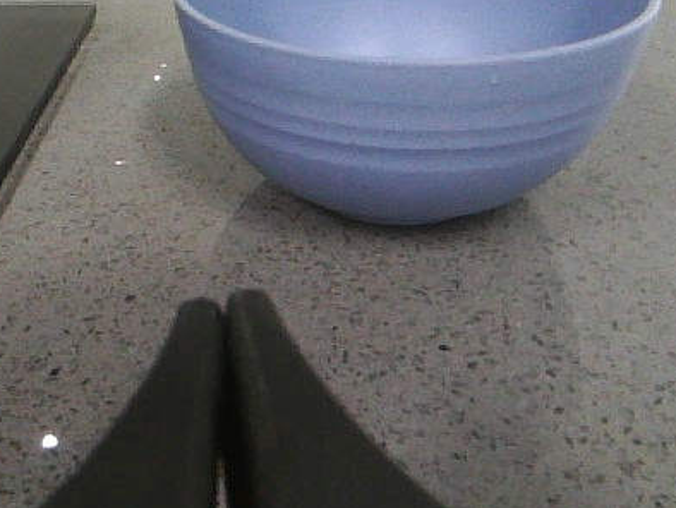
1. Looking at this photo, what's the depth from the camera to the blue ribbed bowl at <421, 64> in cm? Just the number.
20.5
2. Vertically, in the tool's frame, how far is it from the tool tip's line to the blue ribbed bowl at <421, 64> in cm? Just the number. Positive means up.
1.4
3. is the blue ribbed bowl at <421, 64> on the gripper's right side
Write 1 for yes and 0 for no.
1
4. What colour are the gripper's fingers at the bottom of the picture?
Dark grey or black
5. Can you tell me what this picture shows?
A blue bowl with ribbed sides sits on a speckled grey-brown countertop, with dark gripper fingers in the foreground and a dark flat surface at the upper left.
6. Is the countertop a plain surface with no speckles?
No, it's covered in dark speckles.
